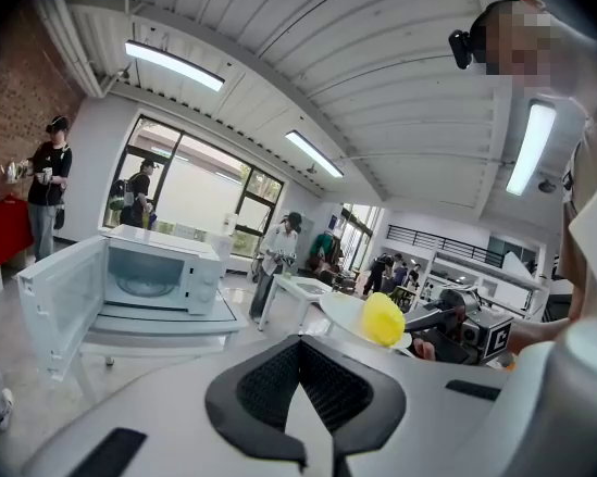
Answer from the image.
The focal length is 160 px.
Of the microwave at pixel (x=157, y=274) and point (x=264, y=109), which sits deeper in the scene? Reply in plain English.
It's point (x=264, y=109).
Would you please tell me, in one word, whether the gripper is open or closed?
Open
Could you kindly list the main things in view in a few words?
Microwave, tables, people, yellow object, ceiling lights, windows, gripper.
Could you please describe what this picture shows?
A wide-angle view from a gripper shows a bright indoor workspace with an open white microwave on a table, a bright yellow object, and several people standing around the room.
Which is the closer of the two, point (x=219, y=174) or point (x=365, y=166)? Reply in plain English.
I'd say point (x=365, y=166).
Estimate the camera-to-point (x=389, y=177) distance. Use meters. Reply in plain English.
Estimated at 2.86 meters.
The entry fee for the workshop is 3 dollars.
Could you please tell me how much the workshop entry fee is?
The workshop entry fee is 3 dollars.
